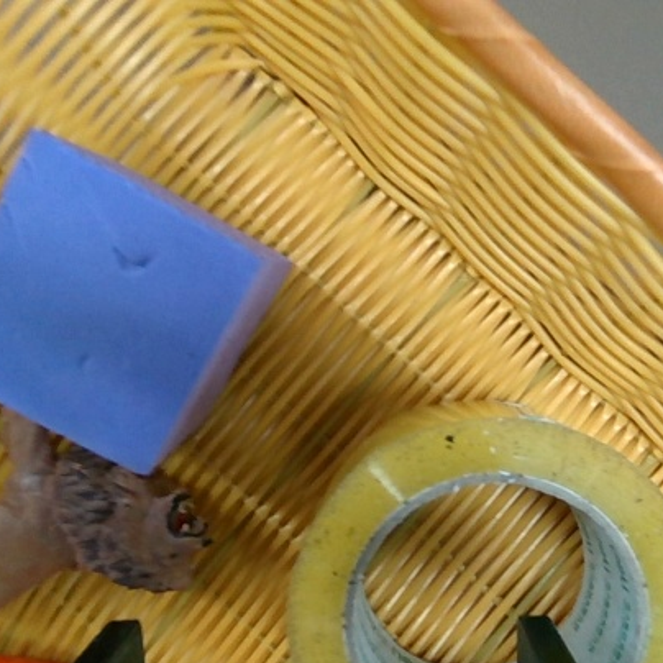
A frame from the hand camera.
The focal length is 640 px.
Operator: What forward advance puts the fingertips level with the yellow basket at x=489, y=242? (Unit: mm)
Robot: approx. 34 millimetres
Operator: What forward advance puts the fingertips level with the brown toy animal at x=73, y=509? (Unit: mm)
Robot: approx. 25 millimetres
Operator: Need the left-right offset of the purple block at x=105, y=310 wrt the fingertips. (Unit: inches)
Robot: left: 2.1 inches
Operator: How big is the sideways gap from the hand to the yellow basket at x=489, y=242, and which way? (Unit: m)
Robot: right: 0.045 metres
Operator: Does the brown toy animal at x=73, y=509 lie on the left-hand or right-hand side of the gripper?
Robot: left
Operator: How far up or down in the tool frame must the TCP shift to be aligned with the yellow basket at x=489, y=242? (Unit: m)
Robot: up: 0.102 metres
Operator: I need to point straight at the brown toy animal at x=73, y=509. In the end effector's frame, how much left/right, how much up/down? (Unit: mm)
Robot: left: 78 millimetres, then up: 24 millimetres
